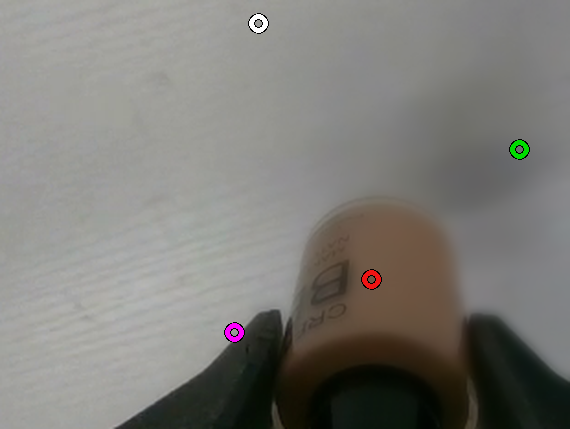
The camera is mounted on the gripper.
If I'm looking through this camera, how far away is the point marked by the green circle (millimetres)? 188 mm
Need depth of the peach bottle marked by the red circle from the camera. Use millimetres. 126 mm
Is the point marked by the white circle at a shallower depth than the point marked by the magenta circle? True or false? true
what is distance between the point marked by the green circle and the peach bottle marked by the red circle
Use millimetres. 83 mm
